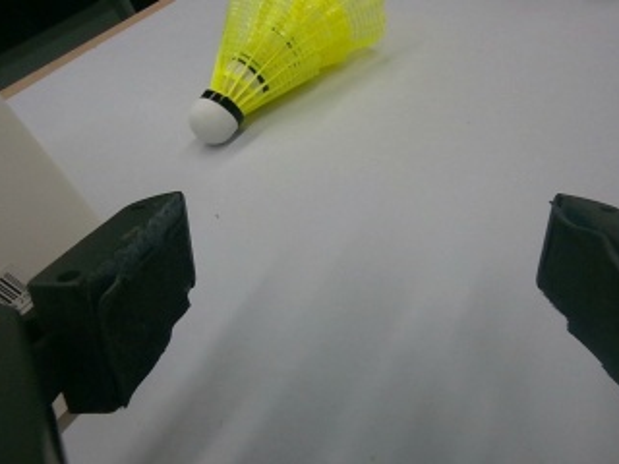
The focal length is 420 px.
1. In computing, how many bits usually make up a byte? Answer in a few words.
Eight bits
2. If you stretched a string from the shuttlecock @ 285,51 straight to point 339,147, how long would it be?
0.070 meters
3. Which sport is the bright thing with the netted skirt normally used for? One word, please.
Badminton
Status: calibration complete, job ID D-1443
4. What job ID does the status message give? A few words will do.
Job ID D-1443
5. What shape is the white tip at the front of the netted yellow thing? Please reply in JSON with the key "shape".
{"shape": "rounded dome"}
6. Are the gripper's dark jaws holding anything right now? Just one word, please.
No
